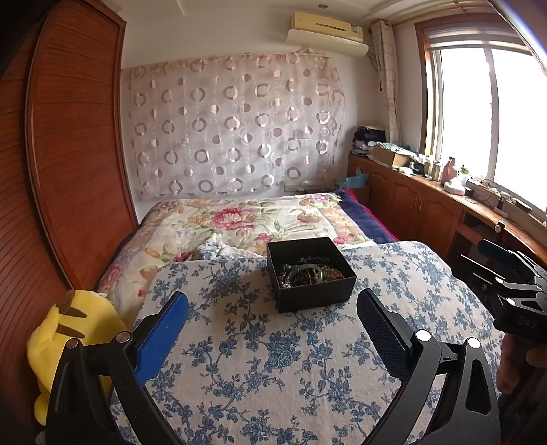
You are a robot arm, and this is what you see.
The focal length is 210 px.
Tell me how far into the scene point (x=346, y=81) sits, measured from the camera. (in millimetres) Format: JSON
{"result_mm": 1773}
Tell me how far into the scene point (x=425, y=249) sits, measured from the camera. (in millimetres) Format: JSON
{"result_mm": 459}
Tell me how far into the scene point (x=195, y=169) sits, measured from the camera. (in millimetres) Format: JSON
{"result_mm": 1994}
Tell me how far into the scene point (x=221, y=244) sits, measured from the camera. (in millimetres) Format: JSON
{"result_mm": 983}
Tell me how far into the scene point (x=265, y=113) sits, measured from the camera. (in millimetres) Format: JSON
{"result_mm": 1849}
Tell me how far into the scene point (x=375, y=317) sits, measured from the camera. (in millimetres) Format: JSON
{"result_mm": 88}
distance from point (x=381, y=390) to point (x=425, y=249)? (in millimetres) Format: JSON
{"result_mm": 415}
